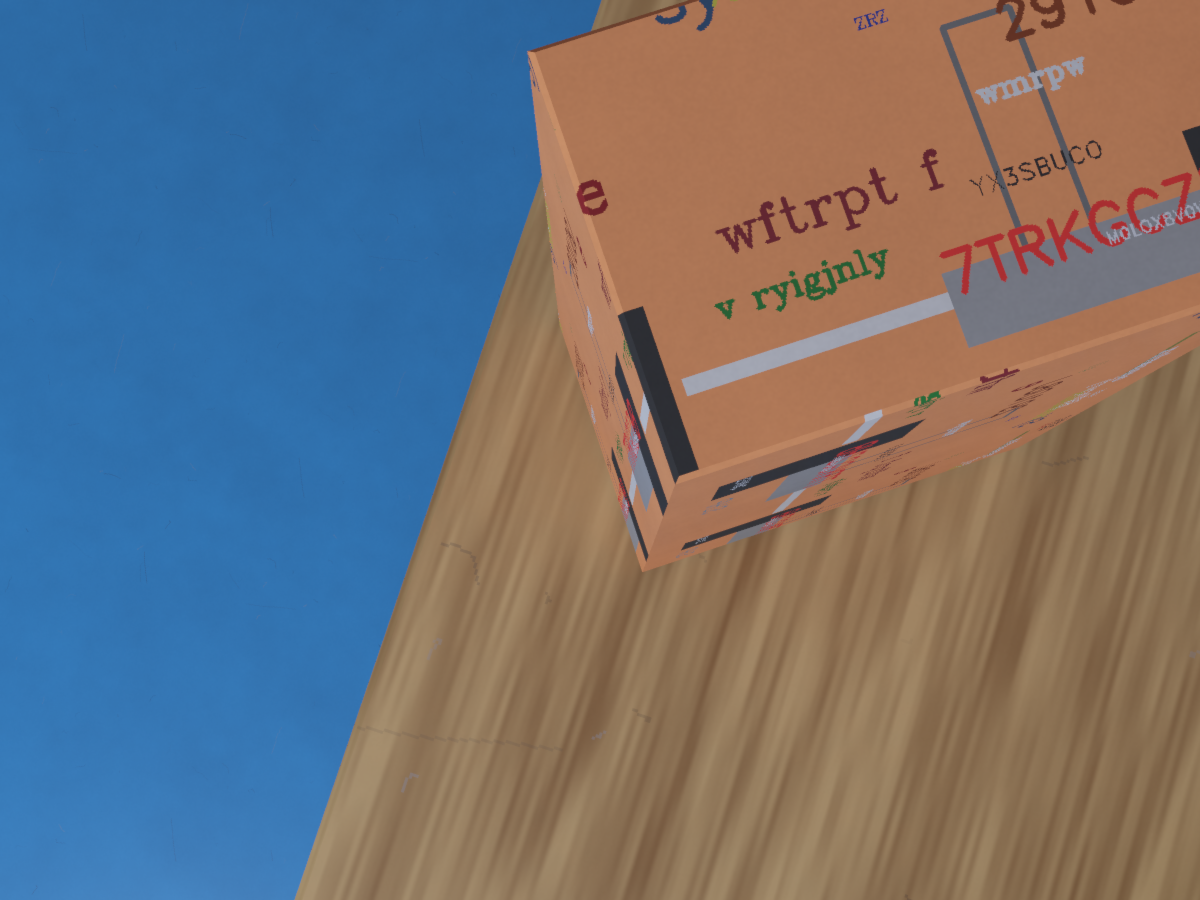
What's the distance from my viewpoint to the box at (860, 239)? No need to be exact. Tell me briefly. I'd say 21 centimetres.
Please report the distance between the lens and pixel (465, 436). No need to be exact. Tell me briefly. 37 centimetres or so.
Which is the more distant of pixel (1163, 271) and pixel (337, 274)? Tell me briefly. Pixel (337, 274).
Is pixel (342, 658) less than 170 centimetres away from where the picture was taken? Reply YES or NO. YES
